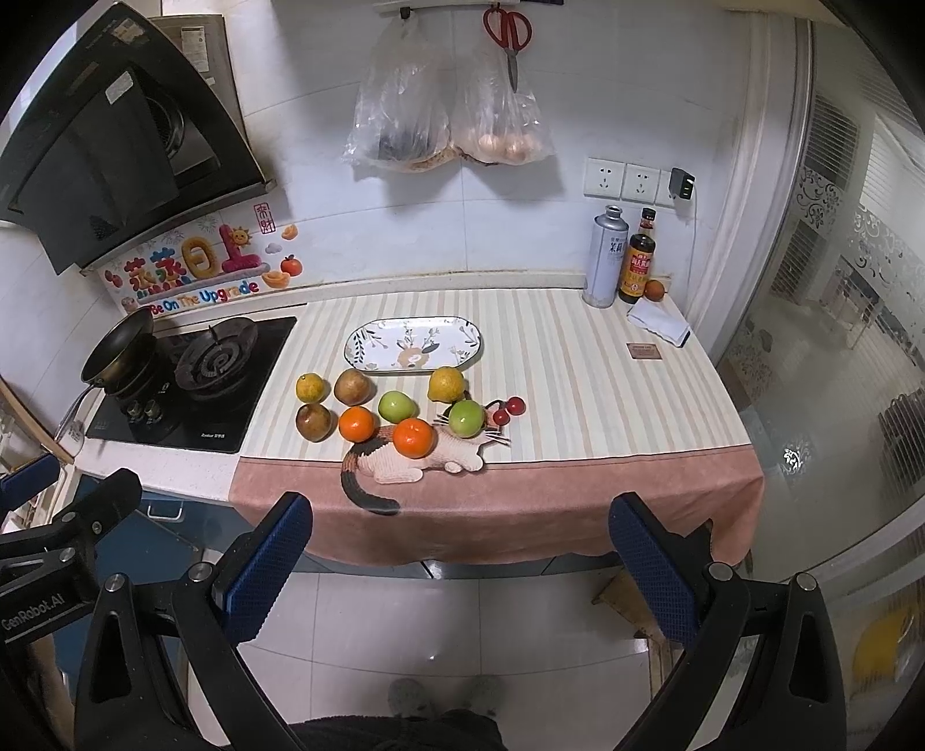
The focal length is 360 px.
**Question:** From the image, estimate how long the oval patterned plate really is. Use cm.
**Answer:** 28.2

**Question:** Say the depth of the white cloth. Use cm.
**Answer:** 74.9

